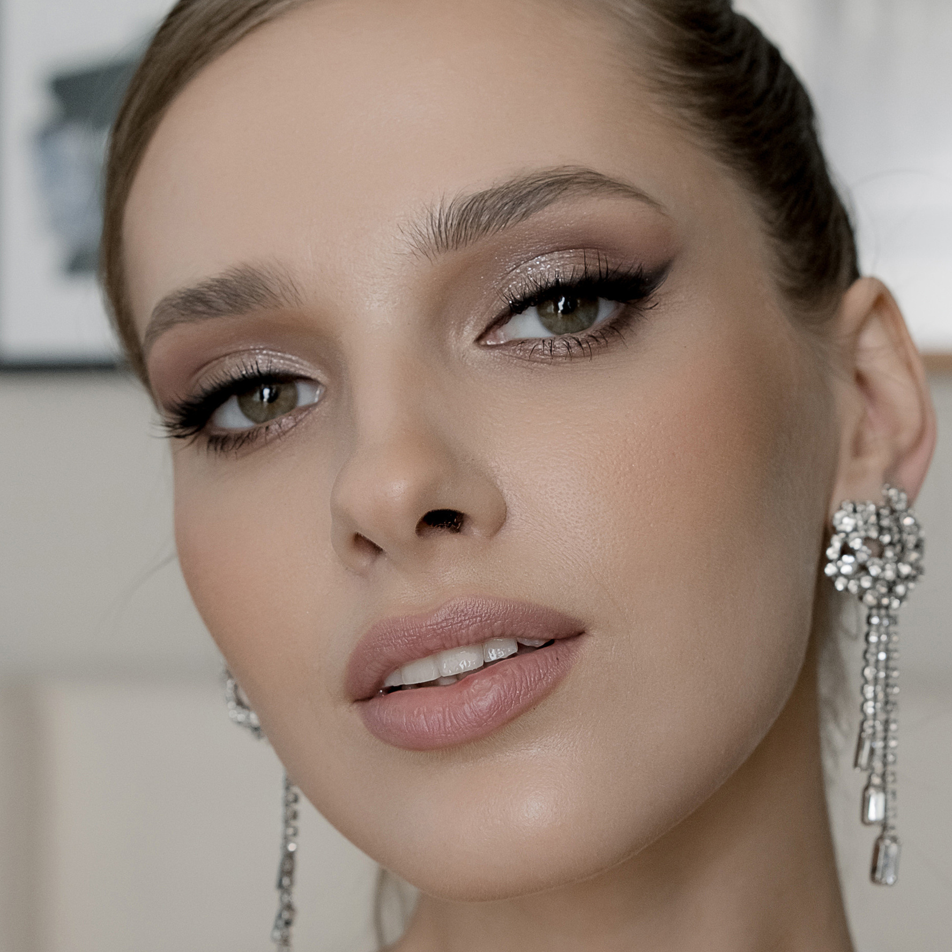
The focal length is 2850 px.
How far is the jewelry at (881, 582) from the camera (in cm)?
61.5
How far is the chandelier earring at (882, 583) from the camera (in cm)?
61.5
